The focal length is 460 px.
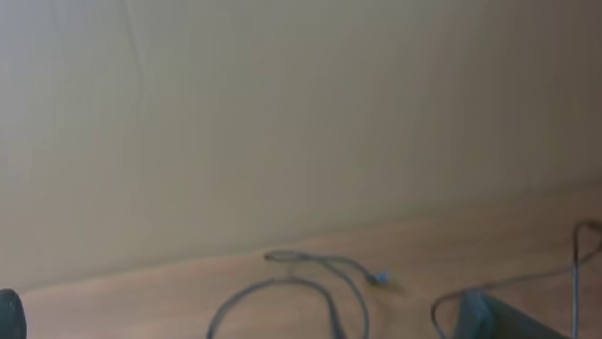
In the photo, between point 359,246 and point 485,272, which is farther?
point 359,246

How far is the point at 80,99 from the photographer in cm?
61.0

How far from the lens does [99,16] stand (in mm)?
568

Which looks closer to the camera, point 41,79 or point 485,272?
point 485,272

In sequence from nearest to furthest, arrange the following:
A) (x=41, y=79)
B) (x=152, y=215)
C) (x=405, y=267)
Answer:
1. (x=405, y=267)
2. (x=41, y=79)
3. (x=152, y=215)

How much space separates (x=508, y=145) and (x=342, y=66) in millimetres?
250

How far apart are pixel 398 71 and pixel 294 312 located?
0.332m

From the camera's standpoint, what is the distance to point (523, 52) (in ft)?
1.989

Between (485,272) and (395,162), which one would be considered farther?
(395,162)

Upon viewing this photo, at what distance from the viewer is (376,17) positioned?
0.584 metres

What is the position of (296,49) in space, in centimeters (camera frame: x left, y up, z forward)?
(0.7, 15.7, 59.5)

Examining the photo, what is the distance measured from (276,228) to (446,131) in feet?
0.904

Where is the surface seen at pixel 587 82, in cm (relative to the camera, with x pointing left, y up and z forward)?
(-36.3, 11.3, 62.1)

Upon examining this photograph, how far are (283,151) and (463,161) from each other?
0.813 ft

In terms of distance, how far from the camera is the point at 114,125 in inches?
24.64

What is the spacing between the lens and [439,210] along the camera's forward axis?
0.679 m

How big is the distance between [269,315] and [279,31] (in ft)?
1.148

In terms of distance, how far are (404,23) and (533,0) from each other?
156 millimetres

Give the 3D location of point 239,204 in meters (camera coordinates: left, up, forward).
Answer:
(0.092, -0.052, 0.673)

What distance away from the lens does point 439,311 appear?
1.566 feet

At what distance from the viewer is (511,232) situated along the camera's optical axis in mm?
583

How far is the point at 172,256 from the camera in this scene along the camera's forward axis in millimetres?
702

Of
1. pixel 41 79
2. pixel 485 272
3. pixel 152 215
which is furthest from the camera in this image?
pixel 152 215
